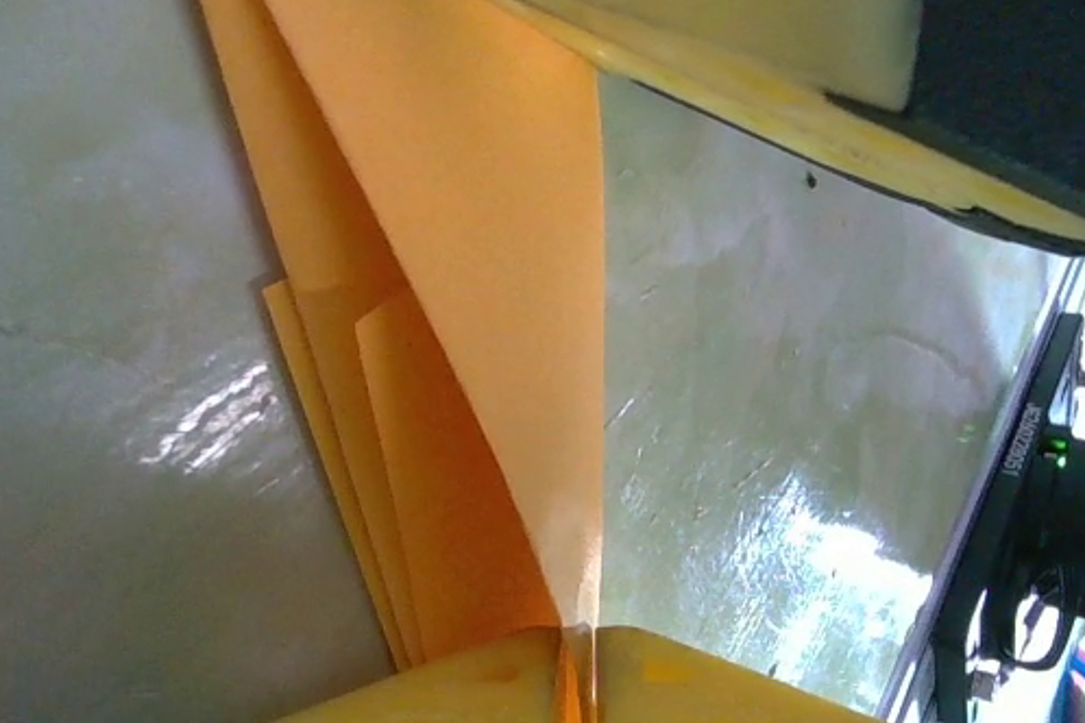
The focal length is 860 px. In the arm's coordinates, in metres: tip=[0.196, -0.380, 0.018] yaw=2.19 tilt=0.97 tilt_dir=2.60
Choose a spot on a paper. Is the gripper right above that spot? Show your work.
Paper: at (421, 131)
Where the gripper would land: (578, 615)
Gap right in the image ≈ -0.020 m
Gap up in the image ≈ 0.051 m
Image right, in the arm's axes = (cos(yaw), sin(yaw)) = (cos(2.19), sin(2.19)) = (-0.580, 0.814)
Image up, in the arm's axes = (-sin(yaw), cos(yaw)) = (-0.814, -0.580)
Move = gap right * image right + gap up * image up = -0.020 * (-0.580, 0.814) + 0.051 * (-0.814, -0.580) = (-0.030, -0.046) m
Target = tip + move = (0.196, -0.380) + (-0.030, -0.046) = (0.166, -0.426) m
Length of the move = sqrt((-0.030)^2 + (-0.046)^2) = 0.055 m
Lined up (within 0.02 m)? 0.055 >= 0.02, so no
